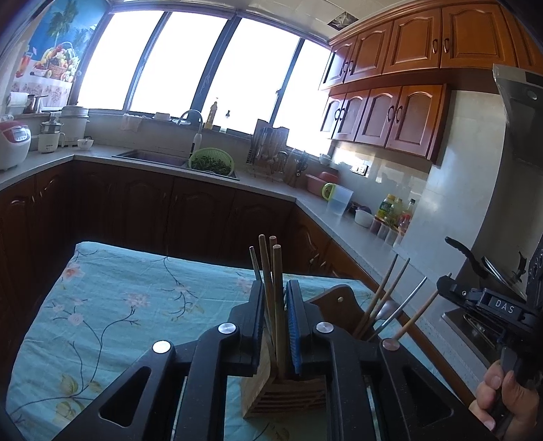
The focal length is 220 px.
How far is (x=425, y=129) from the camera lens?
0.739 metres

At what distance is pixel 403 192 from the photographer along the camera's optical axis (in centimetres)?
113.2

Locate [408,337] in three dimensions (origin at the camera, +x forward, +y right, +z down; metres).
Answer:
(0.396, 0.341, 0.287)

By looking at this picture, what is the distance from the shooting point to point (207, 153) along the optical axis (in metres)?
1.370

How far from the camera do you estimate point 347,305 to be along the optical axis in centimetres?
20.5

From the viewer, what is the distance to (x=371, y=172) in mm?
1455

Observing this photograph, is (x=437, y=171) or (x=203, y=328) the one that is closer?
(x=203, y=328)

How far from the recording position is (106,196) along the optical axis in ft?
3.161

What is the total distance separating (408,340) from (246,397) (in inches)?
16.89

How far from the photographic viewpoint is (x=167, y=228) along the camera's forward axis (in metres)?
1.146

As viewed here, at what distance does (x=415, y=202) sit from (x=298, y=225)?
702mm

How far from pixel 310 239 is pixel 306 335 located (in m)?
0.986

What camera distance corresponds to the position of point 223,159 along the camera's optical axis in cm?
139.4

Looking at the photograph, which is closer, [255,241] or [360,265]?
[360,265]

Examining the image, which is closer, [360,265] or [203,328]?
[203,328]

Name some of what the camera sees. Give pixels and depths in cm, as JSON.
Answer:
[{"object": "brown board", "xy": [336, 302], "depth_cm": 20.2}, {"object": "metal handle", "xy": [400, 307], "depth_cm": 20.4}, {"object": "teal floral cloth", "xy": [124, 307], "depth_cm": 26.9}, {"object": "light wooden holder", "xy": [283, 395], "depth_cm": 15.6}]

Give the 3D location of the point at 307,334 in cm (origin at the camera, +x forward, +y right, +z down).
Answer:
(7.5, 1.4, 4.5)

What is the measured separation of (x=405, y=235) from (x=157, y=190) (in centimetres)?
127.4
